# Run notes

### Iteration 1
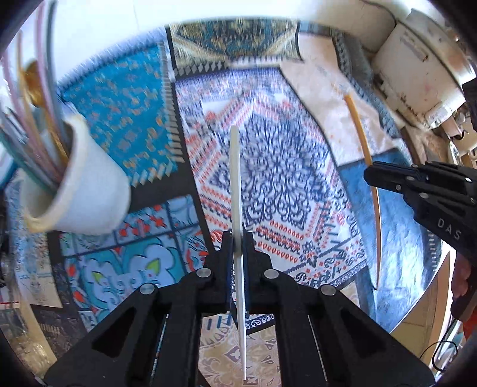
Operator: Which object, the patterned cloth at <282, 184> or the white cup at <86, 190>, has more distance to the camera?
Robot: the patterned cloth

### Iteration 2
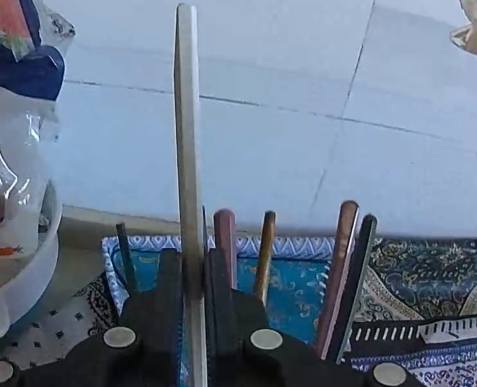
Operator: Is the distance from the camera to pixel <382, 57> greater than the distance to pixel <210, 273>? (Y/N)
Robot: Y
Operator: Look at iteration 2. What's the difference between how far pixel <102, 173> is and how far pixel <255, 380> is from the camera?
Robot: 0.248 m
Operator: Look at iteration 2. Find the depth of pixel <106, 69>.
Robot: 0.268 m
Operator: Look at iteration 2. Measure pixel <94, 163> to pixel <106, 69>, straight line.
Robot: 0.086 m
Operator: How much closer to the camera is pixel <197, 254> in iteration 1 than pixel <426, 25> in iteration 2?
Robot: 0.091 m
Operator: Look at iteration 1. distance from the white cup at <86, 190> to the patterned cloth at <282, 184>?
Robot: 0.179 m
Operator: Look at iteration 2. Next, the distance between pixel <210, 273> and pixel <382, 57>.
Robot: 0.232 m
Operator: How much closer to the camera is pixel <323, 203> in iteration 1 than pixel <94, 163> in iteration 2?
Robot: 0.127 m
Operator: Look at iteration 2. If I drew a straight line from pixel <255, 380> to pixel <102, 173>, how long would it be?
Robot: 0.281 m
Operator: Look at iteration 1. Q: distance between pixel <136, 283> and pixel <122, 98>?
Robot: 0.243 m
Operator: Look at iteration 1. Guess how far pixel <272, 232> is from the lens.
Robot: 0.175 m
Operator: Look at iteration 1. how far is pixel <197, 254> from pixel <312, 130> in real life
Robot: 0.197 m
